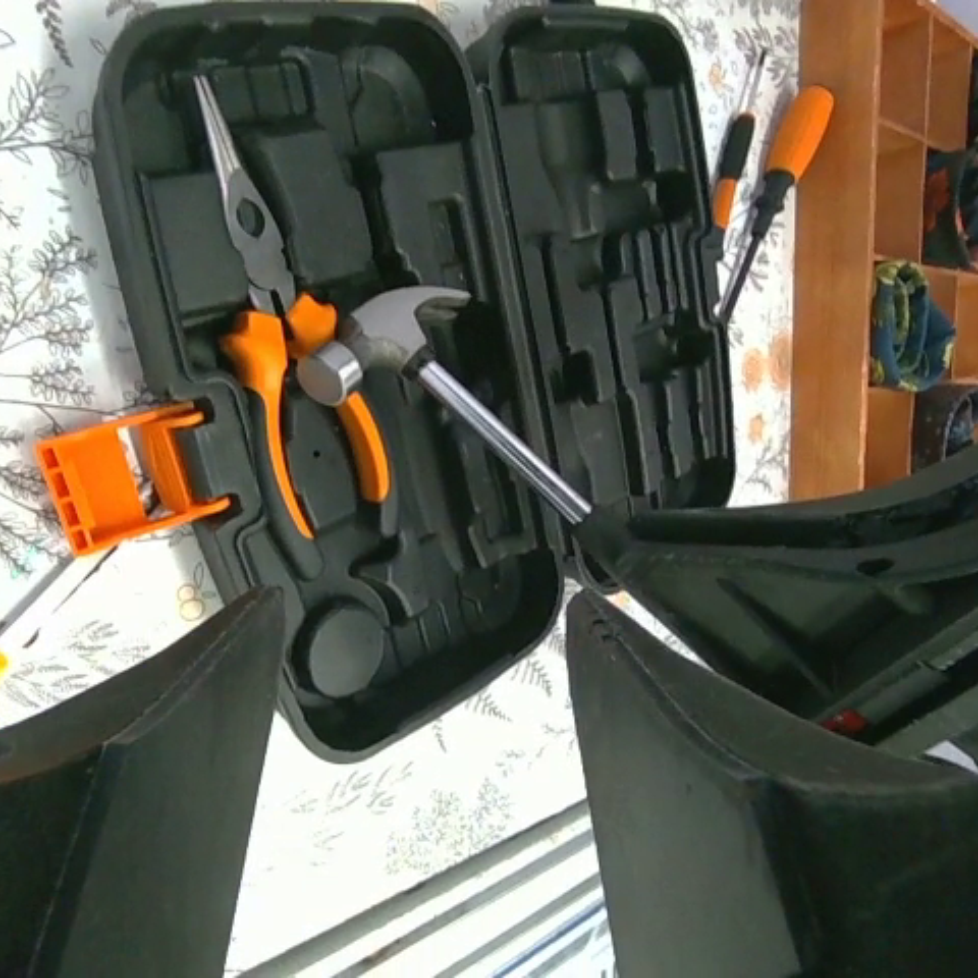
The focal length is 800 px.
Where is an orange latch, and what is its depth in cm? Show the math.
Location: (84, 467)
Opposite edges: (115, 419), (150, 530)
Apparent size = √((150 - 115)² + (530 - 419)²) = 116 px
Actual size ≈ 3.5 cm
Depth = focal length × actual size / apparent size = 800 × 3.5 / 116 = 24.1 cm
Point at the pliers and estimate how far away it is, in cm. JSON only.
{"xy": [284, 324], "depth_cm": 26.4}
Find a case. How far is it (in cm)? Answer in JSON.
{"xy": [524, 172], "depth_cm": 33.8}
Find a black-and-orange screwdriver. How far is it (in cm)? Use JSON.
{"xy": [799, 133], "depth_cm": 48.4}
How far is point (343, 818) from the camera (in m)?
0.326
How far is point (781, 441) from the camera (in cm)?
54.3
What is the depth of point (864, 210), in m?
0.494
